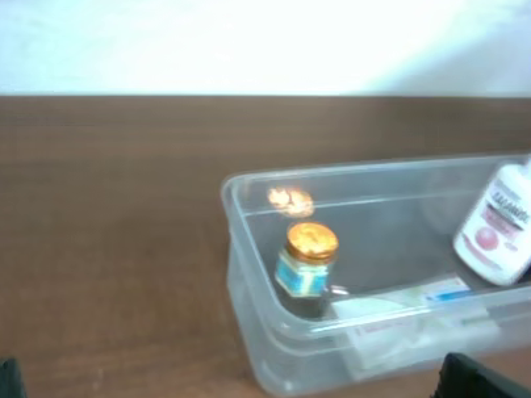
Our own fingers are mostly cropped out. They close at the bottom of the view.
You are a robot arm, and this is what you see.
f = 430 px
(1) For alignment with the container at (x=393, y=205), is a left correction of the hand required? (yes/no)
Solution: No
(2) What side-to-side motion aligns the claw with the small gold-lidded jar at (x=308, y=252)? In inches, please.
Solution: 2.2 to the right
(3) How far should you strafe to line up with the Calamol bottle at (x=525, y=208)? In inches, please.
Solution: 9.2 to the right
(4) The small gold-lidded jar at (x=308, y=252) is how far from the camera? In inches, please. Number only.
Solution: 12.6
(5) Distance the end effector must still advance to draw level with the container at (x=393, y=205)? In inches, please. Number only.
Solution: 10.6
